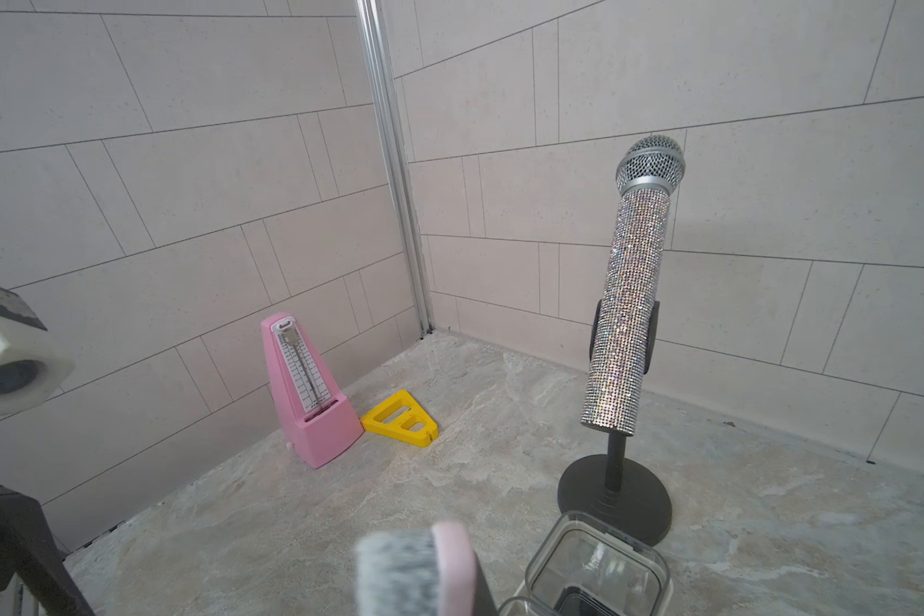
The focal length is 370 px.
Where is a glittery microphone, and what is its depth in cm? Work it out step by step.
Pixel: (650, 170)
Opposite edges: (600, 429), (657, 135)
Apparent size = √((657 - 600)² + (429 - 135)²) = 299 px
Actual size ≈ 22.1 cm
Distance from the camera = focal length × actual size / apparent size = 370 × 22.1 / 299 = 27.3 cm
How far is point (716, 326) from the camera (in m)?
0.463
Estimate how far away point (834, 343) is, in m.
0.396
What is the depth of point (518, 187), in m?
0.564
